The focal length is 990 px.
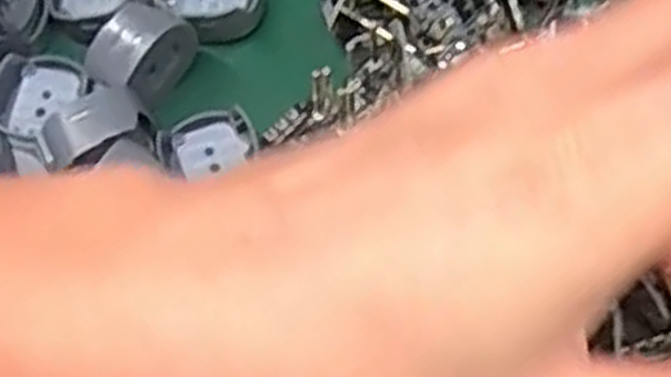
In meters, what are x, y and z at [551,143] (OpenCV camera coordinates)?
(0.031, -0.006, 0.144)

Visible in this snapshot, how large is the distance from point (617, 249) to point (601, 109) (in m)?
0.02

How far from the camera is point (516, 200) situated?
0.14 m

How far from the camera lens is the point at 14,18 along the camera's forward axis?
0.877 ft

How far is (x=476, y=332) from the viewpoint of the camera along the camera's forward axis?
0.15m

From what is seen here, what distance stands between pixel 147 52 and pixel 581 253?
13.8 cm

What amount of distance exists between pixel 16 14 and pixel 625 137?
0.18 metres

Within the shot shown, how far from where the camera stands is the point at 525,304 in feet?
0.48

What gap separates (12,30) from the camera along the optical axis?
266 millimetres

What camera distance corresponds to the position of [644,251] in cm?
14.7

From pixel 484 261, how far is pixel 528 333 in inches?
0.53

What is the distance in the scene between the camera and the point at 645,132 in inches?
5.57

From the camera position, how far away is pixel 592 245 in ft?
0.47

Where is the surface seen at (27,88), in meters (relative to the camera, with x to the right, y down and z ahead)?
(-0.082, -0.026, 0.263)

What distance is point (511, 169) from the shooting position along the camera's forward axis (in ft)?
0.48

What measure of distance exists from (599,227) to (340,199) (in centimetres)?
4.0

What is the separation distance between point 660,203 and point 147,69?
0.488ft

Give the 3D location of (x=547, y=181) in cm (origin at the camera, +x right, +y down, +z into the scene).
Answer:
(3.1, -0.1, 14.3)
